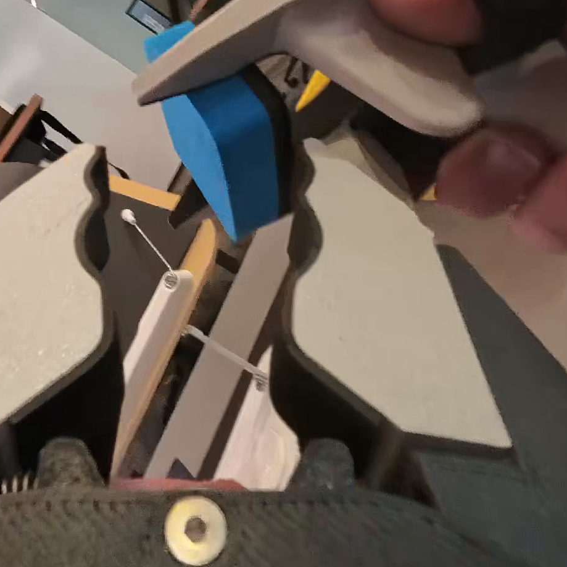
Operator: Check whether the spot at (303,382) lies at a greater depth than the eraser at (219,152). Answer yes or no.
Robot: No
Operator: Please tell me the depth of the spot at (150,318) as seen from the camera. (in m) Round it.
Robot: 0.37 m.
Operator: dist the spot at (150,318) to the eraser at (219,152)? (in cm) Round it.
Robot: It's about 28 cm.
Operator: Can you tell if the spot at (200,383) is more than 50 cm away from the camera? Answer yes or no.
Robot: Yes
